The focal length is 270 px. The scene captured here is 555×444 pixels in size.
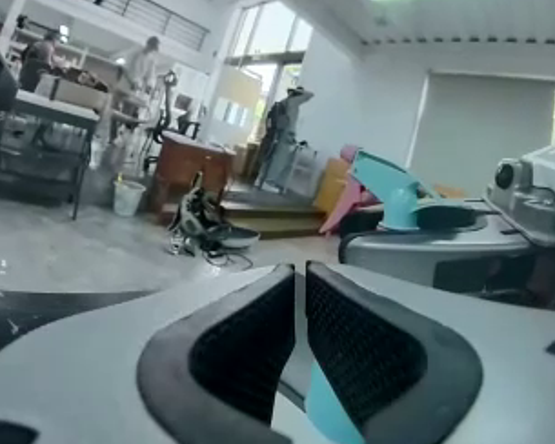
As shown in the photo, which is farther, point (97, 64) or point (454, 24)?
point (97, 64)

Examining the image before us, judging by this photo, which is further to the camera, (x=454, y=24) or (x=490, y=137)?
(x=490, y=137)

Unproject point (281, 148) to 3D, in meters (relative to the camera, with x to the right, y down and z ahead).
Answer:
(0.048, -1.015, 3.759)

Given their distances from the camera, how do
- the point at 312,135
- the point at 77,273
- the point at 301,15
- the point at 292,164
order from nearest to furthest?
the point at 77,273, the point at 301,15, the point at 292,164, the point at 312,135

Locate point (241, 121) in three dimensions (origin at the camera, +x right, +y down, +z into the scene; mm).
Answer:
(-729, -1918, 5065)

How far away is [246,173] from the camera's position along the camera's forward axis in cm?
429.4

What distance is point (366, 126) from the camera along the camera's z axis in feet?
12.866

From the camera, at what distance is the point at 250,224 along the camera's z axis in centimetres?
294.2

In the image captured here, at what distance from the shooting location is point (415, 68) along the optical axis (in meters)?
3.229

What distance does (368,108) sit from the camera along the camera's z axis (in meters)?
3.847

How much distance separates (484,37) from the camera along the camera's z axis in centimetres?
237.2

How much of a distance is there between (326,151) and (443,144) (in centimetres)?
185.4

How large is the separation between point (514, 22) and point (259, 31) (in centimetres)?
507.2

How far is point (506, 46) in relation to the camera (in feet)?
7.583

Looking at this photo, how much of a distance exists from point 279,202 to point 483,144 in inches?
109.55

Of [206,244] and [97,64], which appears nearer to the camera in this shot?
[206,244]

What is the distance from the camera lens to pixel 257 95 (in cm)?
500.4

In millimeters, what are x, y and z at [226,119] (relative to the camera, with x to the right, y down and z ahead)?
(-997, -1905, 4936)

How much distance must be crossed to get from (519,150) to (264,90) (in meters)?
4.609

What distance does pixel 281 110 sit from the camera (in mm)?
3536

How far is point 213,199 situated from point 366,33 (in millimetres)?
3279

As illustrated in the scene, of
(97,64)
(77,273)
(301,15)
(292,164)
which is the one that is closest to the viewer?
(77,273)

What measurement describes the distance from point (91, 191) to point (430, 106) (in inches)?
164.59
